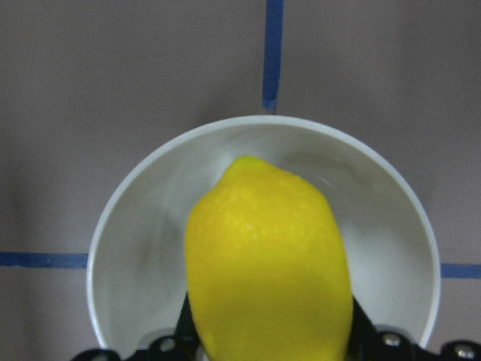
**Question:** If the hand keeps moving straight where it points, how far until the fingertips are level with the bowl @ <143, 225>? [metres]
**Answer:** 0.021 metres

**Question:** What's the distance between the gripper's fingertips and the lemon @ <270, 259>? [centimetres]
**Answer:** 4.8 centimetres

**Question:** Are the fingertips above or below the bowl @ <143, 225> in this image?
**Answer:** below

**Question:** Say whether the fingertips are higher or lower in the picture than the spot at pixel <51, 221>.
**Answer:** lower

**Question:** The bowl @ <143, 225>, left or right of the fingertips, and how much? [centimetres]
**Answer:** left by 6.2 centimetres

